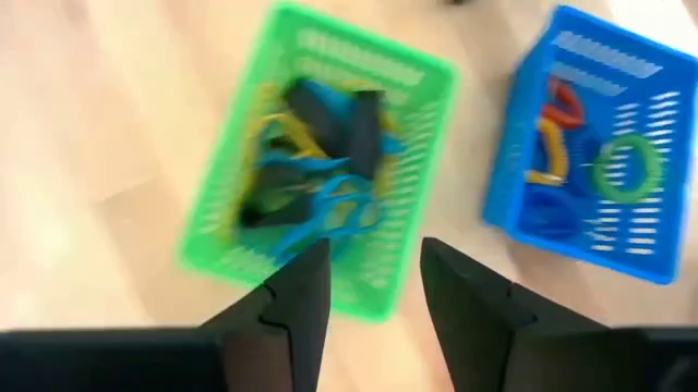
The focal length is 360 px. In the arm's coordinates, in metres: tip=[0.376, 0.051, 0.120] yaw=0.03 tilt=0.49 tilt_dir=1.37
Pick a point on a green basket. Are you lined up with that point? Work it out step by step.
Green basket: at (317, 163)
Spot straight below the gripper: (340, 245)
Offset right in the picture ≈ -0.017 m
Offset up in the picture ≈ 0.050 m
Picture right, in the arm's axes = (cos(yaw), sin(yaw)) = (cos(0.03), sin(0.03)) = (1.000, 0.030)
Picture up, in the arm's axes = (-sin(yaw), cos(yaw)) = (-0.030, 1.000)
Move = offset right · picture right + offset up · picture up = -0.017 · (1.000, 0.030) + 0.050 · (-0.030, 1.000) = (-0.019, 0.049) m
Goal = tip + move = (0.376, 0.051) + (-0.019, 0.049) = (0.357, 0.100) m
Distance to move = √((-0.019)² + 0.049²) = 0.053 m
Lined up (within 0.02 m)? 0.053 ≥ 0.02, so no
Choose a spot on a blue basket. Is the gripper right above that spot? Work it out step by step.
Blue basket: at (594, 154)
Spot straight below the gripper: (340, 245)
Offset right in the picture ≈ 0.190 m
Offset up in the picture ≈ 0.067 m
Picture right, in the arm's axes = (cos(yaw), sin(yaw)) = (cos(0.03), sin(0.03)) = (1.000, 0.030)
Picture up, in the arm's axes = (-sin(yaw), cos(yaw)) = (-0.030, 1.000)
Move = offset right · picture right + offset up · picture up = 0.190 · (1.000, 0.030) + 0.067 · (-0.030, 1.000) = (0.188, 0.073) m
Goal = tip + move = (0.376, 0.051) + (0.188, 0.073) = (0.564, 0.124) m
Distance to move = √(0.188² + 0.073²) = 0.202 m
Lined up (within 0.02 m)? 0.202 ≥ 0.02, so no
